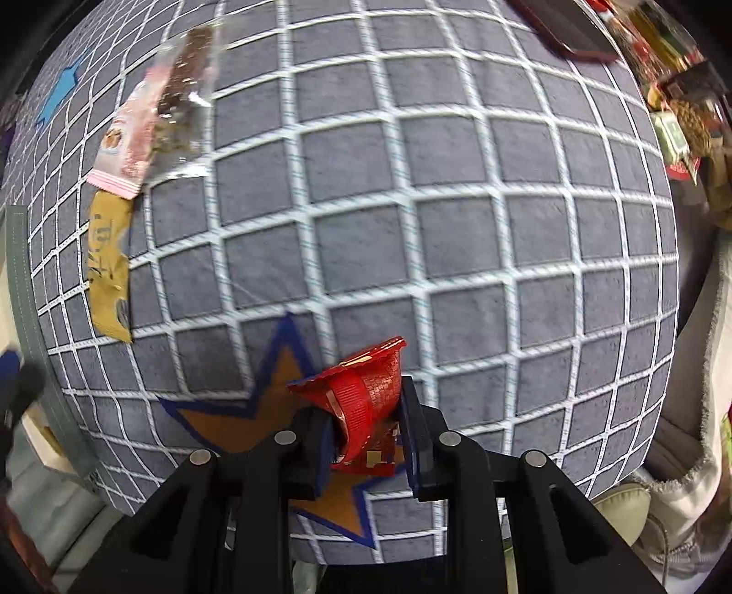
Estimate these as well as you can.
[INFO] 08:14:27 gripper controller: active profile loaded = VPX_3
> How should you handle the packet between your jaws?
Grip it gently so the thin wrapper doesn't tear and whatever is inside isn't crushed.
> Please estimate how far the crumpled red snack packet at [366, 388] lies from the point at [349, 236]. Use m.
0.067 m
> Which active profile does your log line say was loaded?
The log says the active profile loaded was VPX_3.
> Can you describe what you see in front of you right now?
I'm looking down at a dark grey surface with a pale grid pattern and a few star shapes on it. A shiny red packet is between my gripper's jaws, and a few other packets, including a gold one and a clear one, lie to the left. More colourful packages are piled up at the upper right edge.
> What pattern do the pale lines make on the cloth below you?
A grid of squares
